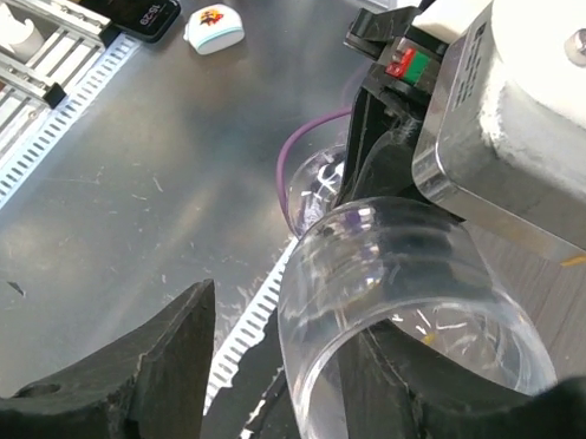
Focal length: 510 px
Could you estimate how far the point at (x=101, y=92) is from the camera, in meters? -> Seen from the camera, the point at (x=101, y=92) lies at a depth of 0.691 m.
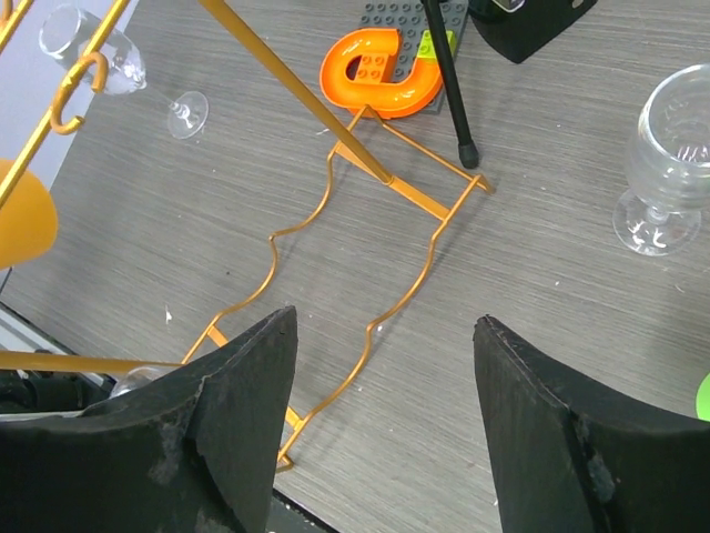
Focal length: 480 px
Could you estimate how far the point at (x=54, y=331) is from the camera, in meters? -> Seen from the camera, the point at (x=54, y=331) lies at a depth of 0.679 m.
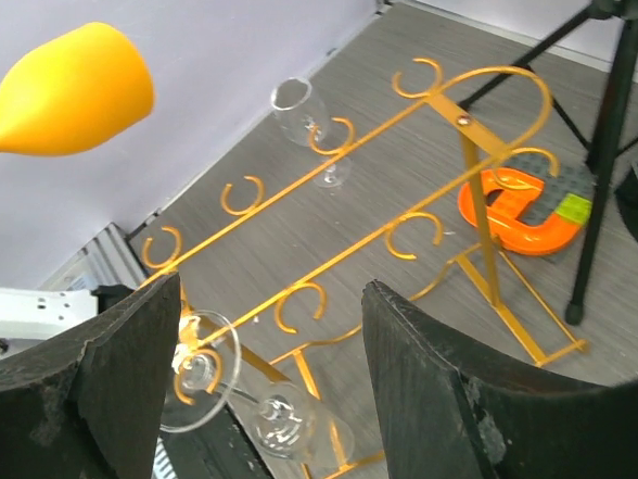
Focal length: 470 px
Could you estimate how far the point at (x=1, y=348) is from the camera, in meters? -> Seen from the camera, the point at (x=1, y=348) lies at a depth of 0.830 m.
